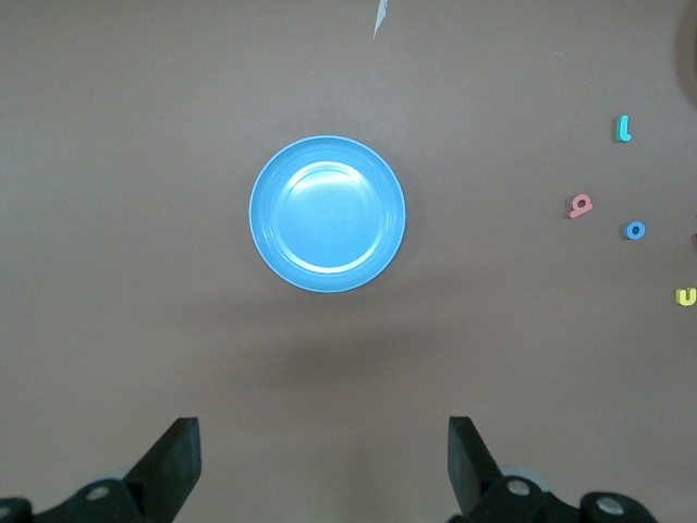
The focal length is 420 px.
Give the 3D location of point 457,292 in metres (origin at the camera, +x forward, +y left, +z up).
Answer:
(0.577, -0.145, -0.036)

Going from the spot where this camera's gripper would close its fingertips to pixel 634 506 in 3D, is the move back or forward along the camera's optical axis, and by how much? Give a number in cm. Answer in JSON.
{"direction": "back", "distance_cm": 7.1}

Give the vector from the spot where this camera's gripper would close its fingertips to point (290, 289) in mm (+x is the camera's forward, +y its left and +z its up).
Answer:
(405, 73, 31)

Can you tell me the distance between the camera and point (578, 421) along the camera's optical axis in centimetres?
61.4

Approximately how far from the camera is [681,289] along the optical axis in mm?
586

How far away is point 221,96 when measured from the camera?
527 millimetres

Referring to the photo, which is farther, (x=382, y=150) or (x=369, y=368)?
(x=369, y=368)

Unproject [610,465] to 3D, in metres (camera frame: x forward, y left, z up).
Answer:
(0.627, -0.388, -0.299)

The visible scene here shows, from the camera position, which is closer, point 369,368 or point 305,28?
point 305,28

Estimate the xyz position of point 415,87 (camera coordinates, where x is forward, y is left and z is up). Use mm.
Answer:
(533, -81, 226)

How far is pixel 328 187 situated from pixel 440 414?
35.6 centimetres

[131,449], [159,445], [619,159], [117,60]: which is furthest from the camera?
[131,449]

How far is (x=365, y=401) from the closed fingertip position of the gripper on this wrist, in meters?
0.453

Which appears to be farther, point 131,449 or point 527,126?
point 131,449

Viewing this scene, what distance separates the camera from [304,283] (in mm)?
549

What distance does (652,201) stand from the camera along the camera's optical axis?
56.7cm

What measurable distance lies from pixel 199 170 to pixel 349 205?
0.646 feet

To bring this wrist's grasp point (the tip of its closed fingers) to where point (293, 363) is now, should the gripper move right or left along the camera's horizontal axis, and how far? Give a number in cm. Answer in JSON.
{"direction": "left", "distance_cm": 7.1}

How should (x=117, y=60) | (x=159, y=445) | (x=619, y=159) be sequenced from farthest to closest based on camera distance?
(x=619, y=159), (x=117, y=60), (x=159, y=445)

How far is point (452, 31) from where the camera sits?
20.58 inches

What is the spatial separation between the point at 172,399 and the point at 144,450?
90mm

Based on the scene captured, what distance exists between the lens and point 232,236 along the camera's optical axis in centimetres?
55.6

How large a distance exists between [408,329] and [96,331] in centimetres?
42.7

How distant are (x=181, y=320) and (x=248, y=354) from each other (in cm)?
10.2

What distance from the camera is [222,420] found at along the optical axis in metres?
0.596

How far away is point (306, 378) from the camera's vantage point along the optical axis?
0.590 m

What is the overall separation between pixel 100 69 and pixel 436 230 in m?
0.468
